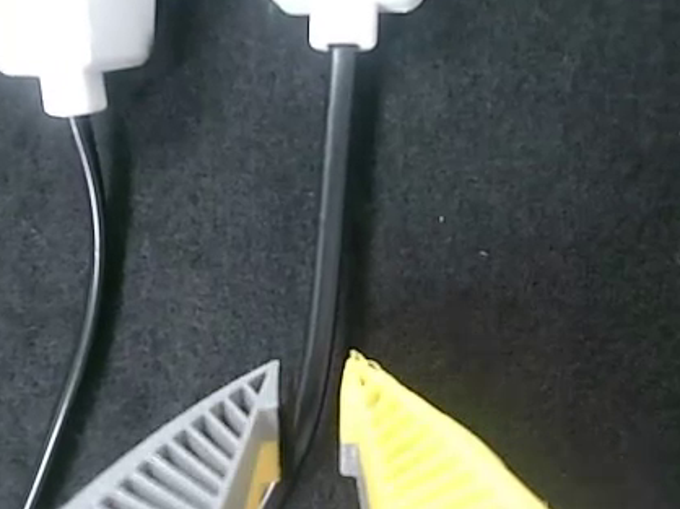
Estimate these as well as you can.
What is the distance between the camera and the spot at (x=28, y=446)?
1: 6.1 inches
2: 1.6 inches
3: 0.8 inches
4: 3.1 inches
1
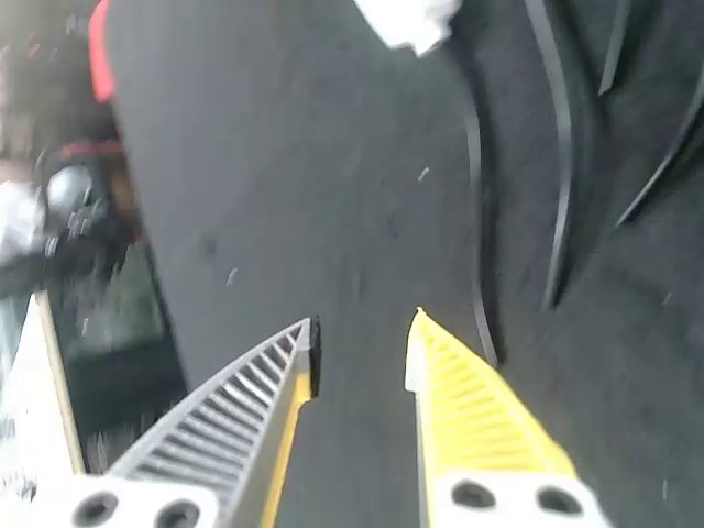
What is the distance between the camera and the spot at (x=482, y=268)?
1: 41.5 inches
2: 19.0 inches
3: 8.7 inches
3
